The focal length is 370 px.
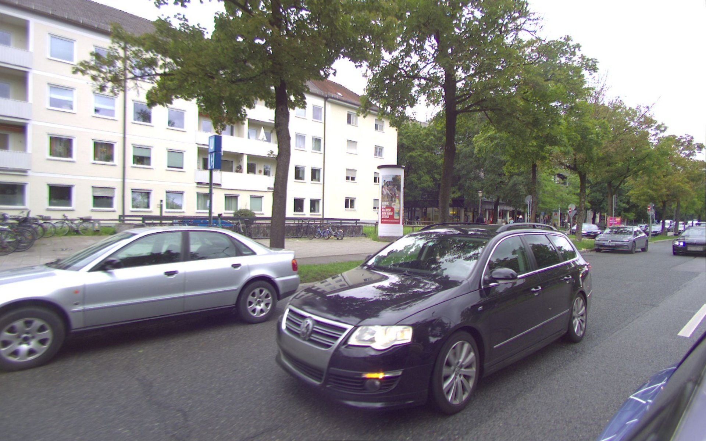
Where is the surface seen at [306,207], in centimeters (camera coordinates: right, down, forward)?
(-396, -85, 3476)

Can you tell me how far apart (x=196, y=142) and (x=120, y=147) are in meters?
5.11

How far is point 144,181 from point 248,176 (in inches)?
308

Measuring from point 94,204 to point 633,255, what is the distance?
30.9 m

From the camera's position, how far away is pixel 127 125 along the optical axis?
81.4 feet

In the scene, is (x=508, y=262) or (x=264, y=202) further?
(x=264, y=202)

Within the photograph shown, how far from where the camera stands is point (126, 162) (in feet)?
81.4

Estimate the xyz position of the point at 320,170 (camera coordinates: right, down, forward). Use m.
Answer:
(-2.79, -4.39, 36.17)

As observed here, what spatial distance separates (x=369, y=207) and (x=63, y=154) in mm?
26859

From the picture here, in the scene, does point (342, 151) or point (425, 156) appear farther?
point (425, 156)

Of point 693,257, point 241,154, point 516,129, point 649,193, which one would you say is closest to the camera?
point 516,129

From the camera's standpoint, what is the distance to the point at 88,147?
23.4 meters

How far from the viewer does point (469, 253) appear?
4.86 m

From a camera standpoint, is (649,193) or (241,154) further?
(649,193)

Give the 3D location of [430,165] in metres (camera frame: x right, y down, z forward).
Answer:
(10.43, -6.19, 46.58)

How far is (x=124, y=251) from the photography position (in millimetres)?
4315

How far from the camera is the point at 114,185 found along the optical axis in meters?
24.4

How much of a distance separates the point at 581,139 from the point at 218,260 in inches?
656

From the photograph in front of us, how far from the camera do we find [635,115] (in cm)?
1996

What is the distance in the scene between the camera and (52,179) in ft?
73.0

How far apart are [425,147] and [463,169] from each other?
5775 mm

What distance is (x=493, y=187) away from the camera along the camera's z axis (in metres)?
42.9

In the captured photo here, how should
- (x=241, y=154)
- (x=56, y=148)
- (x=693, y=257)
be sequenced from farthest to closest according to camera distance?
(x=241, y=154) → (x=56, y=148) → (x=693, y=257)
